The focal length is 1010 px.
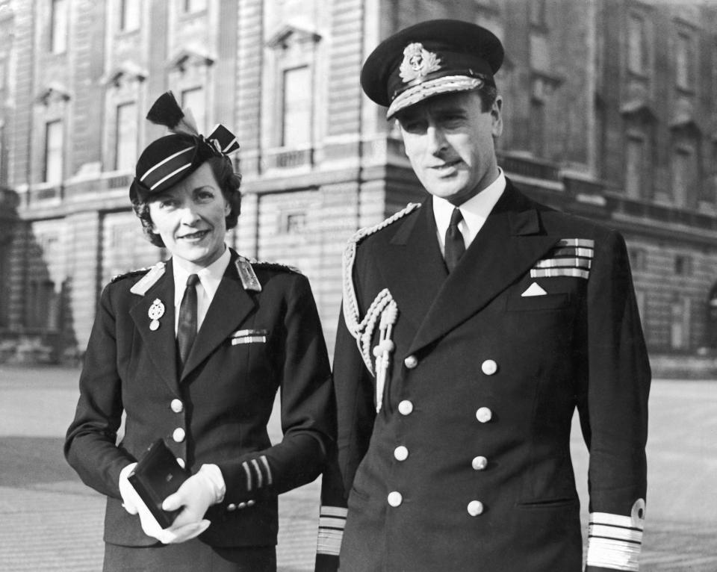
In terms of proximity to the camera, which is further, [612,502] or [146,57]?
[146,57]

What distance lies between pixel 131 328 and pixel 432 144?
3.68ft

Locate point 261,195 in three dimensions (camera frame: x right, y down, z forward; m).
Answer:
(-2.33, -2.17, 24.27)

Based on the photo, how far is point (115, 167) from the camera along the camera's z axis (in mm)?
27953

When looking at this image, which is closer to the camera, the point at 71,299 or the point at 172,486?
the point at 172,486

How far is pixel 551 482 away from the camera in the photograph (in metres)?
2.38

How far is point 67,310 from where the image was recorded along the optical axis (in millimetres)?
27766

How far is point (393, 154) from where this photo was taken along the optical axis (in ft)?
70.4

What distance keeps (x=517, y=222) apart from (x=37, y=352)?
26354mm

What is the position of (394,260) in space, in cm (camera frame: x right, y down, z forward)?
(9, -7, 264)

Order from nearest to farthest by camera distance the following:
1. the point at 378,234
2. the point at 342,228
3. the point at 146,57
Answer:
the point at 378,234, the point at 342,228, the point at 146,57

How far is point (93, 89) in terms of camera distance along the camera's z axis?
28.8 metres

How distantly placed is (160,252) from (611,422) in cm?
2270

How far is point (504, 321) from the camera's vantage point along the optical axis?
2.46 m

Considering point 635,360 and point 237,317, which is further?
point 237,317

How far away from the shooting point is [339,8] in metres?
22.7

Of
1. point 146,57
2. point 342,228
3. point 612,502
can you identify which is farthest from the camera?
point 146,57

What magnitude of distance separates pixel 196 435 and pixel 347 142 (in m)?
19.6

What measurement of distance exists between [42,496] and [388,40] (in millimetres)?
6427

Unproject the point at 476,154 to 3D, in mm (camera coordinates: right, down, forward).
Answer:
(287, -320, 2461)

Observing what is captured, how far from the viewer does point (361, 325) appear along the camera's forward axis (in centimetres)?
267

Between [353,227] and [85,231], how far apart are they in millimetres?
9643

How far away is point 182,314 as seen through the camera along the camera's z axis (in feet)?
9.68
